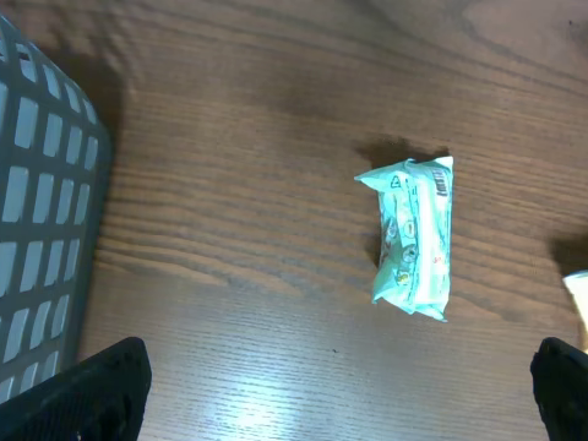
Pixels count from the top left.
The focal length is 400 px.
Lining my fingers up with the small teal pack at [412, 184] takes a sideways move of 53 mm right.
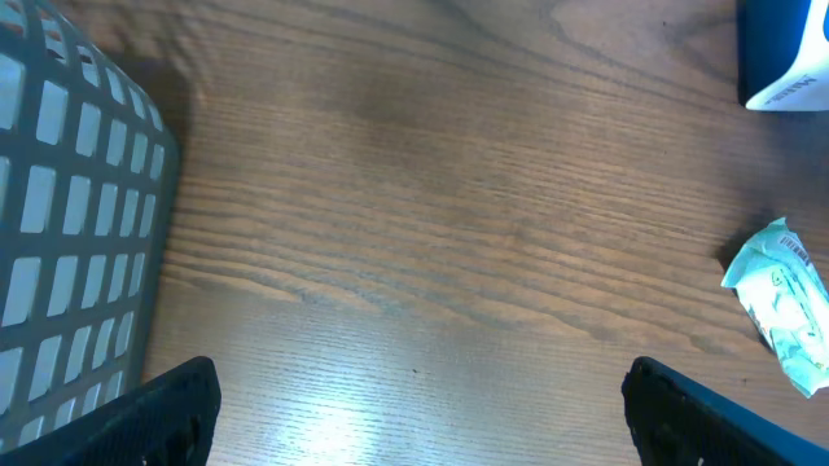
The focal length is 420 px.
Lining my fingers up with the grey lattice basket at [87, 148] takes a sideways move of 148 mm left.
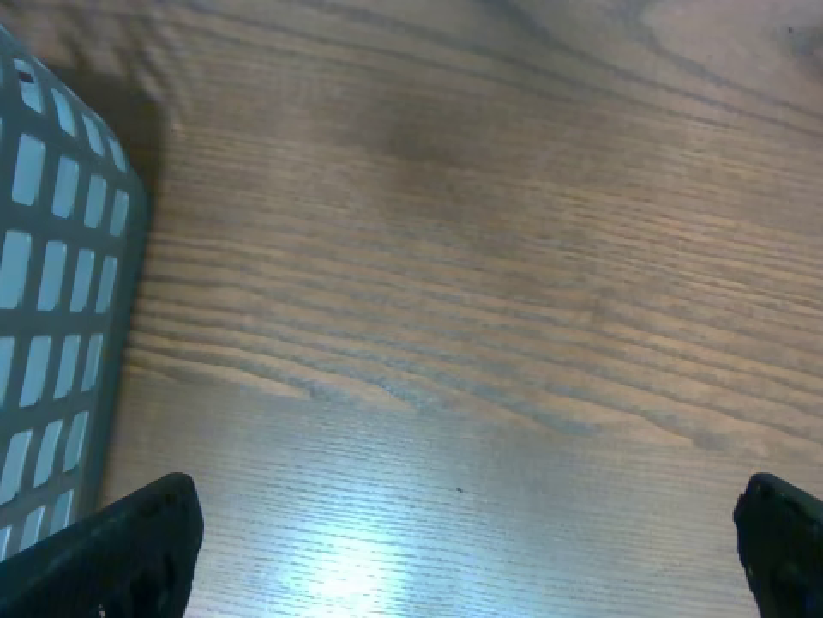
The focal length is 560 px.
Lining my fingers up with the grey lattice basket at [26, 194] takes a sideways move of 149 mm left.
